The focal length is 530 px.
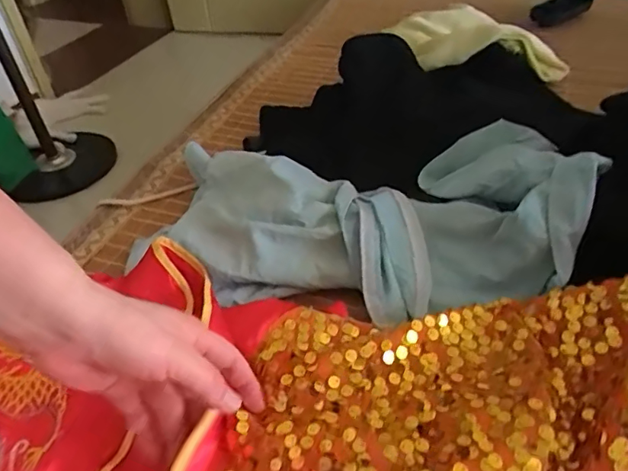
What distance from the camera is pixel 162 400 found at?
1.211 feet

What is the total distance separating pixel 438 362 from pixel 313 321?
9.7 centimetres

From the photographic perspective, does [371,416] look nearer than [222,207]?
Yes

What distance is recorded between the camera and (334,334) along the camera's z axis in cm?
40.4

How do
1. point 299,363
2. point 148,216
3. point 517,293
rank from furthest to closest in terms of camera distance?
1. point 148,216
2. point 517,293
3. point 299,363

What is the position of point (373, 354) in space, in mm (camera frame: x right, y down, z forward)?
(42, 84, 377)

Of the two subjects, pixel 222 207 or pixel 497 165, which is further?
pixel 222 207

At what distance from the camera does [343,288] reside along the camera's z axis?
18.90 inches

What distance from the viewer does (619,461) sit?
283 mm

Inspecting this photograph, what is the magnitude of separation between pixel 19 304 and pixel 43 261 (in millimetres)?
26

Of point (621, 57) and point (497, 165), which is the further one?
point (621, 57)

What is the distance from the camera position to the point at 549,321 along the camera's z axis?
38.8cm

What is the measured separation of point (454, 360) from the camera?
378 mm

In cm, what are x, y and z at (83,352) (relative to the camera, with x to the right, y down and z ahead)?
(-13.1, 6.6, 30.2)

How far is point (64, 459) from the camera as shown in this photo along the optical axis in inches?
15.36

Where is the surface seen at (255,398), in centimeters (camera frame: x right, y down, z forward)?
(-4.2, 11.6, 37.9)

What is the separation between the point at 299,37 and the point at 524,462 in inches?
32.97

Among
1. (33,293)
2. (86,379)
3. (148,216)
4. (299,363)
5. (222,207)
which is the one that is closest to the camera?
(33,293)

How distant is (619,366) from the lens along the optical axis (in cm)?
32.8

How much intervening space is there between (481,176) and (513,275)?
0.322 ft

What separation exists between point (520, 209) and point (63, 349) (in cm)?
33.4

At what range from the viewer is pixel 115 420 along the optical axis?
421 millimetres

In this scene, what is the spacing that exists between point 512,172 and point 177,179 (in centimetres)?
39.9
